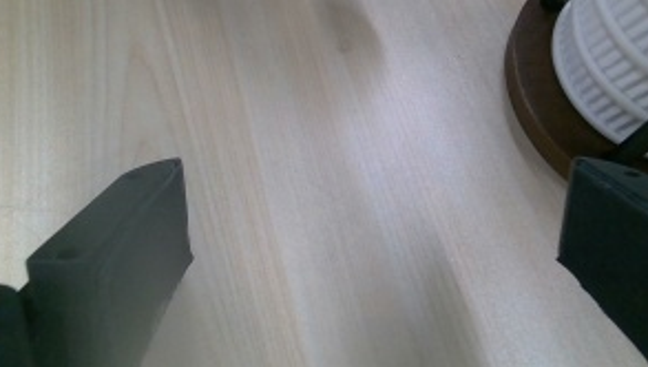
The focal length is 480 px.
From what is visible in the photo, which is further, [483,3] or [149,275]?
[483,3]

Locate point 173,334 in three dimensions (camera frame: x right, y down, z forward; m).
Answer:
(-0.045, 0.045, 0.147)

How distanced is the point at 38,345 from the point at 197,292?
0.277 feet

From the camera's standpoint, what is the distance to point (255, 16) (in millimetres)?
188

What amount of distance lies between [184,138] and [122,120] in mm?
25

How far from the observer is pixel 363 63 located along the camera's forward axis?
0.582 ft

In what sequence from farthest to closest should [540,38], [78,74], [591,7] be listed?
[78,74] → [540,38] → [591,7]

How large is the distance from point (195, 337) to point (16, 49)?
0.137 m

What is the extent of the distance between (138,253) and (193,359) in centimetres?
7.9

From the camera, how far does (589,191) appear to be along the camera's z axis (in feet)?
0.282

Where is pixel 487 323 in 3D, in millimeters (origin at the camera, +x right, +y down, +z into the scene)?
(48, 41, 143)

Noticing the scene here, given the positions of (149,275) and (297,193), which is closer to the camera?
(149,275)

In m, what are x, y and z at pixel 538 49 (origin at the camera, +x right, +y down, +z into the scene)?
(0.074, -0.046, 0.161)

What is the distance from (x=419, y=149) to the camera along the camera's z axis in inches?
6.44

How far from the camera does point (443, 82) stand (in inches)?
6.78

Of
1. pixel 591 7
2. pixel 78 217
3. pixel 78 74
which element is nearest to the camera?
pixel 78 217

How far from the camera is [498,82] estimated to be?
0.171m

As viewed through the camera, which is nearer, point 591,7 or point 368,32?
point 591,7

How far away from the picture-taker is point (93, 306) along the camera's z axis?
6.6 centimetres

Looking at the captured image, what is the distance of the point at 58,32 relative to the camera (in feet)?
0.628

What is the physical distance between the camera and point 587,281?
0.293ft

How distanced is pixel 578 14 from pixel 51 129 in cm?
18.3

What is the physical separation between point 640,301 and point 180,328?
12.0cm
